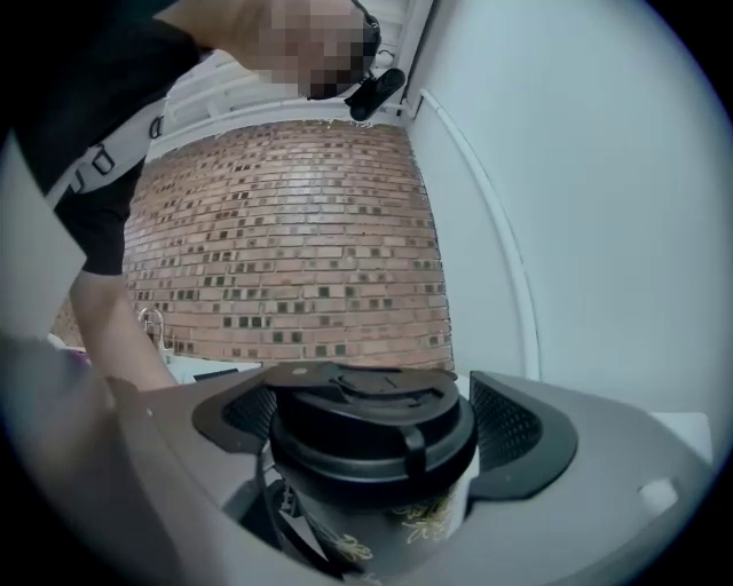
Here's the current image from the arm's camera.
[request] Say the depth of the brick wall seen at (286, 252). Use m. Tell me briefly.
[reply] 0.712 m from the camera.
